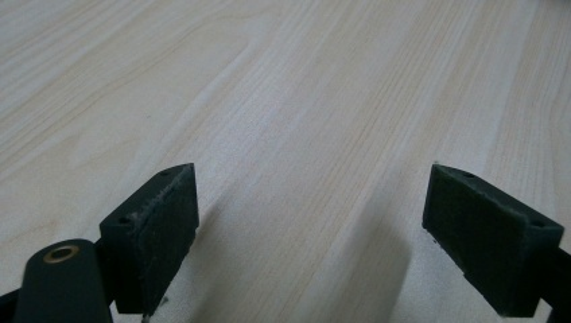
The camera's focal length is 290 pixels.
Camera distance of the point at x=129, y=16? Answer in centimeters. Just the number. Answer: 15.1
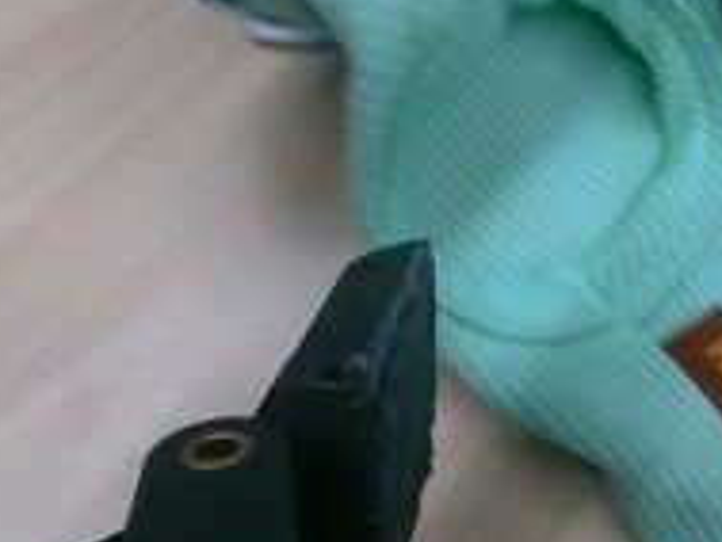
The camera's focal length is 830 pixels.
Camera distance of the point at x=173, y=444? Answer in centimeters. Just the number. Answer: 7.2
